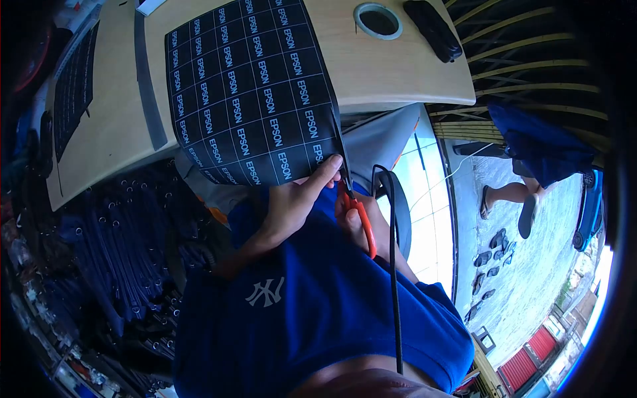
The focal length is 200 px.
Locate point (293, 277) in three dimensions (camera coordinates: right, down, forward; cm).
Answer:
(-1.6, 9.0, 22.8)

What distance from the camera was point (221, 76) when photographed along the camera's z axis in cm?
20.4

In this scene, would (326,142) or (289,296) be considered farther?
(326,142)

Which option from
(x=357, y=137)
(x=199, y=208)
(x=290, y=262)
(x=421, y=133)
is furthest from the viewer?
(x=421, y=133)

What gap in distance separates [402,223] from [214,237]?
0.57 meters

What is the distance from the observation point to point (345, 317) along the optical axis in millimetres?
179

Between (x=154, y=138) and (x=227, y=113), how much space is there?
0.13 metres

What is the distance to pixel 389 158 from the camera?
48.2 centimetres

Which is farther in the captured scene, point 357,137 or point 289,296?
point 357,137

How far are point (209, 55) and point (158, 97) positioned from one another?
0.313ft

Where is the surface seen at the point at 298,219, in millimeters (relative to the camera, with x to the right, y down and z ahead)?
(-10, 22, 242)

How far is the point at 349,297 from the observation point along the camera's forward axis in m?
0.20

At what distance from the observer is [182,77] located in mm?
201

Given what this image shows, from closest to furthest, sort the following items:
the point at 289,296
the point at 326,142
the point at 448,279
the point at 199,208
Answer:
the point at 289,296 → the point at 326,142 → the point at 199,208 → the point at 448,279

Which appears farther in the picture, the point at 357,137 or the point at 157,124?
the point at 357,137

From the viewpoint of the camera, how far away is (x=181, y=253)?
65.6 centimetres

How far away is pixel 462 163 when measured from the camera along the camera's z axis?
38.44 inches

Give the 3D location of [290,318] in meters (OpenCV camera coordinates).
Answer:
(-0.015, 0.115, 0.174)

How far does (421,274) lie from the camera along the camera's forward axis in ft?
3.92

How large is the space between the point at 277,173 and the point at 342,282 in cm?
15.1

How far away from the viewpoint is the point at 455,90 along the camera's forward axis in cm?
20.1

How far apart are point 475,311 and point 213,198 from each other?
258.5 centimetres

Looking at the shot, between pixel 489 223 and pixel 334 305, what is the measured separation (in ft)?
5.62
